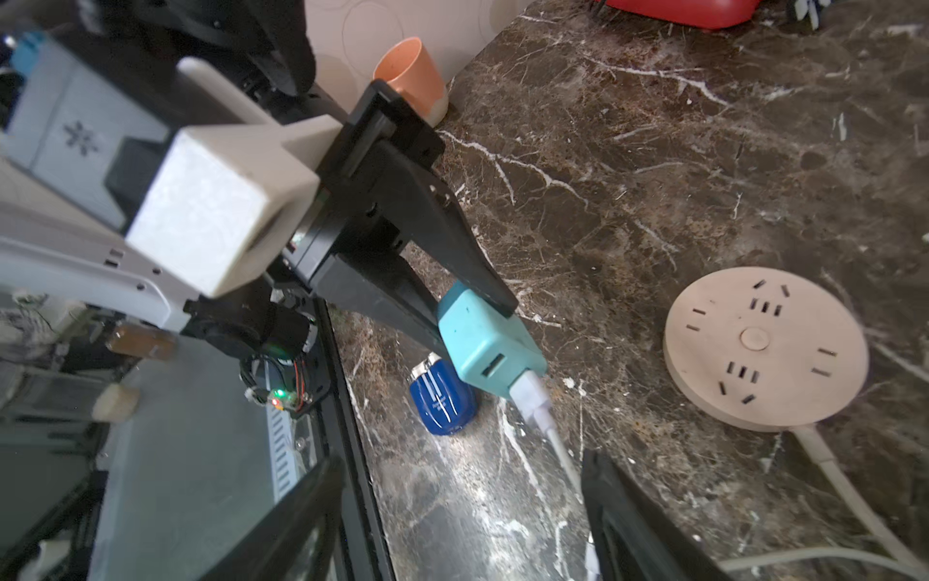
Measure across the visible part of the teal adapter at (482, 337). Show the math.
True size ~ 4.9 cm
Endpoints: (450, 290), (513, 382)
Size in the image = sqrt((513 - 450)**2 + (382 - 290)**2) = 112 px
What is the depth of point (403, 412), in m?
0.35
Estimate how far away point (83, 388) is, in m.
0.68
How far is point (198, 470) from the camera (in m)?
0.46
